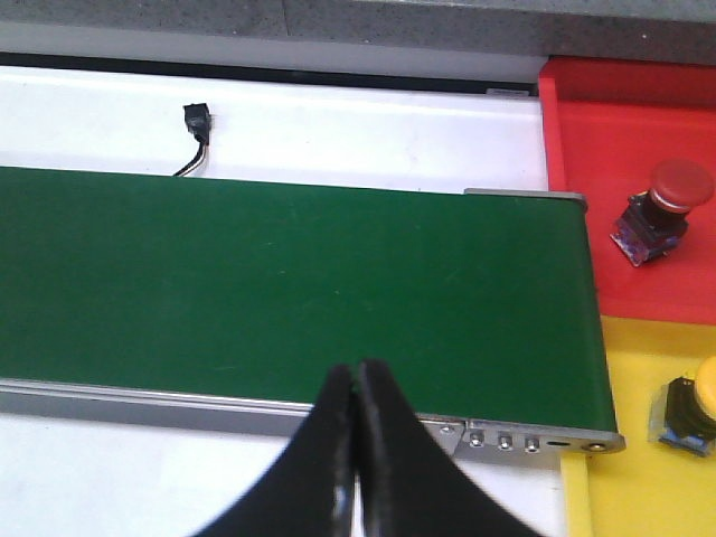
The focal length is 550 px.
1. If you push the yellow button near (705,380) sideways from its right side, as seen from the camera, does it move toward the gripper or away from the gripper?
toward the gripper
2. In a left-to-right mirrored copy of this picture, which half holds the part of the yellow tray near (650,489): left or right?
left
